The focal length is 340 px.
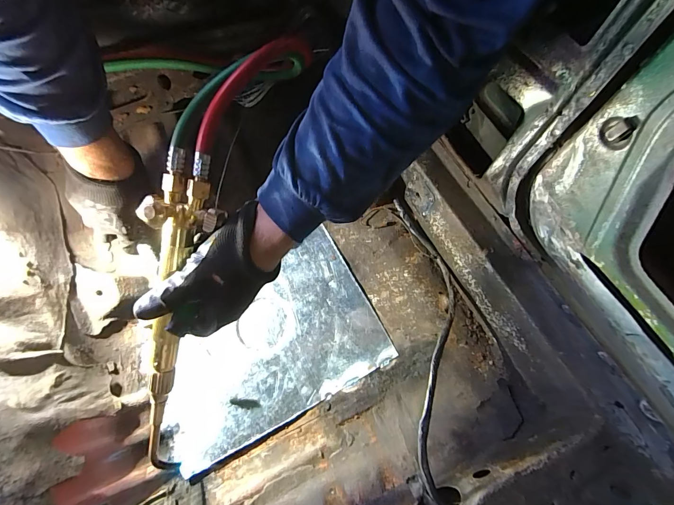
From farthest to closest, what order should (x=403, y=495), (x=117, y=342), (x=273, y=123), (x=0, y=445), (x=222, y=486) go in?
(x=273, y=123) > (x=117, y=342) > (x=222, y=486) > (x=403, y=495) > (x=0, y=445)

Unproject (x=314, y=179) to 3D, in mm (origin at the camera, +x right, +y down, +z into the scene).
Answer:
(-19, -63, 289)

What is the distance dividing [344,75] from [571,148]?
20.3 cm

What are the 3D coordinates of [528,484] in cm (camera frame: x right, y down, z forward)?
(18.0, 21.9, 31.6)

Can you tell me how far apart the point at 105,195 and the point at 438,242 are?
443 mm

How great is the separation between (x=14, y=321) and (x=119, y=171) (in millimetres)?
202

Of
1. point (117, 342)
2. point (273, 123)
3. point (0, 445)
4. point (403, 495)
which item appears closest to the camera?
point (0, 445)

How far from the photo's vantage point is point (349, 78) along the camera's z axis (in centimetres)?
27.7

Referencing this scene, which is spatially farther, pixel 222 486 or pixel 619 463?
pixel 222 486

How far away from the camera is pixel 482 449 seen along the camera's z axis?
1.281 feet

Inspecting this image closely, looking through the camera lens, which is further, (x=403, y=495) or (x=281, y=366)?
(x=281, y=366)

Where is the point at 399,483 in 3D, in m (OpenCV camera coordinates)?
(0.073, 0.269, 0.392)

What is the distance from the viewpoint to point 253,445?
1.472ft

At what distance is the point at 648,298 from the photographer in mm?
287

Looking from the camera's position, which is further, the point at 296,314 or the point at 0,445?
the point at 296,314

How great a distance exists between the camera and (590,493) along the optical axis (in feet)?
1.041

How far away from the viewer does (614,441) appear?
1.090ft

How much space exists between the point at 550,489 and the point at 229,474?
36.1 cm

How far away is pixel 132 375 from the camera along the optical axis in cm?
46.6

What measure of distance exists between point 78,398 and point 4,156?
365 mm

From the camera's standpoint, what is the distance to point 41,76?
0.980 feet

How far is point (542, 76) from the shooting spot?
0.935 feet

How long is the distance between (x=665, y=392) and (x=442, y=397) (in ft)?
0.707
